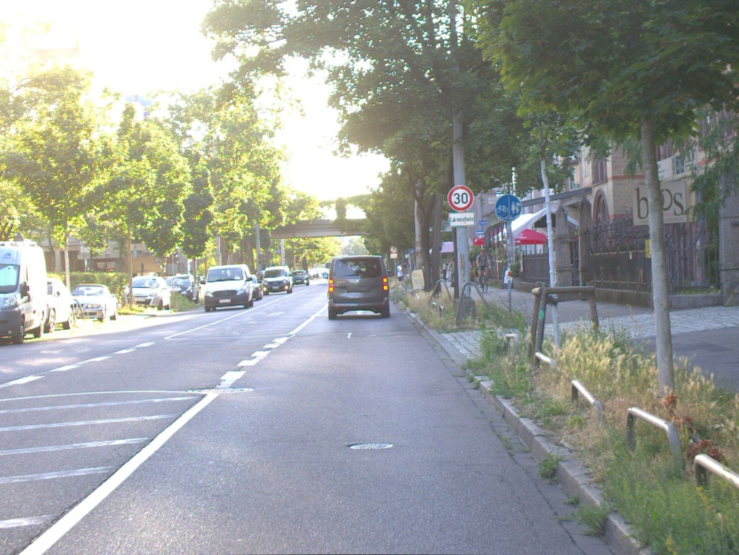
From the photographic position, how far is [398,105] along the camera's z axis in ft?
116

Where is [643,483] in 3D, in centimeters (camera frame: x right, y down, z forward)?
(155, 116, 897)

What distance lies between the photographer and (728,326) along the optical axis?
26866mm

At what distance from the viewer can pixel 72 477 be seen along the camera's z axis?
11398 millimetres

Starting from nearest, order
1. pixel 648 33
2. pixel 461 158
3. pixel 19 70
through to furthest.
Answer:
1. pixel 648 33
2. pixel 461 158
3. pixel 19 70

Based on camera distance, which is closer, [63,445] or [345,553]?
[345,553]

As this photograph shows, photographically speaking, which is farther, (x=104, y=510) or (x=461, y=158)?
(x=461, y=158)

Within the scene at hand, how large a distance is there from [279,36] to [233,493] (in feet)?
90.8

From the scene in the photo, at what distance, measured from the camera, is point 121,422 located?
15.5 meters

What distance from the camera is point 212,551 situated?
8434 millimetres

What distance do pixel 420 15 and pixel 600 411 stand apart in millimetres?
26125

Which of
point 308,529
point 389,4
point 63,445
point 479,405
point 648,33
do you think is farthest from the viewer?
point 389,4

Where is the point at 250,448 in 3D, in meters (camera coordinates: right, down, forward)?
(-0.98, 1.41, 13.11)

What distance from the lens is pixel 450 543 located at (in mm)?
8697

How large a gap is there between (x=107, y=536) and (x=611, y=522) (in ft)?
9.26

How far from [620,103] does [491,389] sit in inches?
306

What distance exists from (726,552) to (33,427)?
31.1 feet

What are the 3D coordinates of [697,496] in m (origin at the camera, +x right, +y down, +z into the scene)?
(1.70, 1.13, 8.24)

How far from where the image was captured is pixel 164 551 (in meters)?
8.49

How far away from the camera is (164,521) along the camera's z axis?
368 inches

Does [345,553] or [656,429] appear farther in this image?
[656,429]

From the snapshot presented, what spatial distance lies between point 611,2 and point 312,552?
14.2 feet

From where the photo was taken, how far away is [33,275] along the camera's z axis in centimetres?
3926
